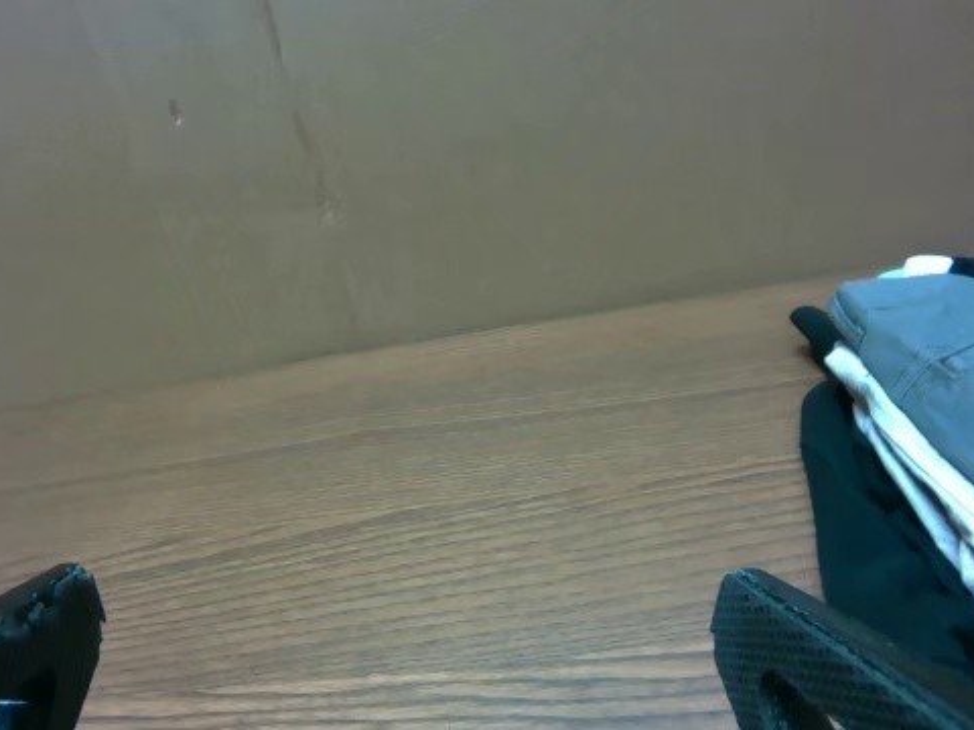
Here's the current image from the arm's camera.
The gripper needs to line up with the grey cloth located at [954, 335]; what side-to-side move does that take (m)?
0.274m right
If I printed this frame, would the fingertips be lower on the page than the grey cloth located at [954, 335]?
Yes
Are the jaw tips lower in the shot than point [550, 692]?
No
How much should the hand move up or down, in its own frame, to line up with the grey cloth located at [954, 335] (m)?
0.053m down
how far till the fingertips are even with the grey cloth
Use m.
About 0.234m
